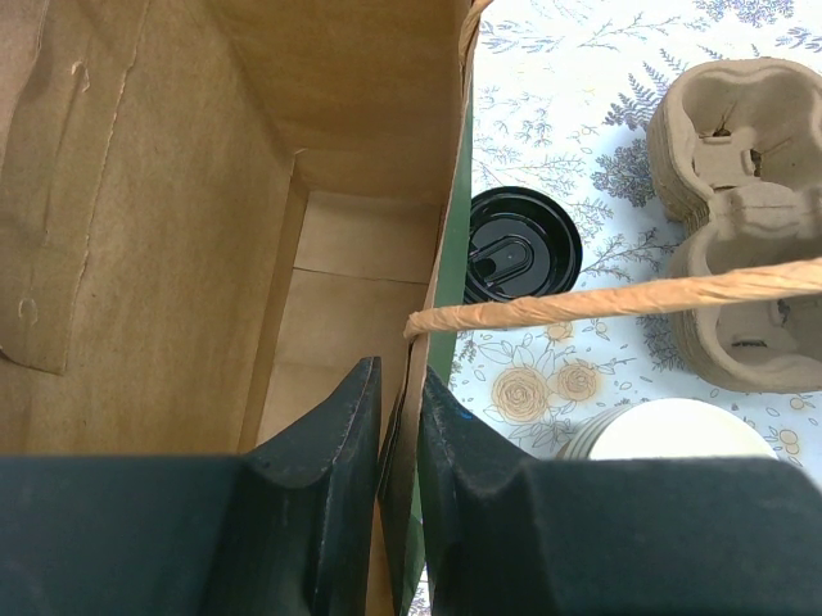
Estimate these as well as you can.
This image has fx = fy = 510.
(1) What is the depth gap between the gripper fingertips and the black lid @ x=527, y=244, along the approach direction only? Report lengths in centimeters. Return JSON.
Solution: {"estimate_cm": 18.1}
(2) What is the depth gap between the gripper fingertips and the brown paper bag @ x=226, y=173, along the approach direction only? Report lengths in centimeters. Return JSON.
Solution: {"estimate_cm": 13.7}
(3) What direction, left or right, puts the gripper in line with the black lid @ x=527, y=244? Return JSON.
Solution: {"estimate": "right"}
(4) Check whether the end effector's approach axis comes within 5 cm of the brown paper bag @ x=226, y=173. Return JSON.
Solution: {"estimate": false}
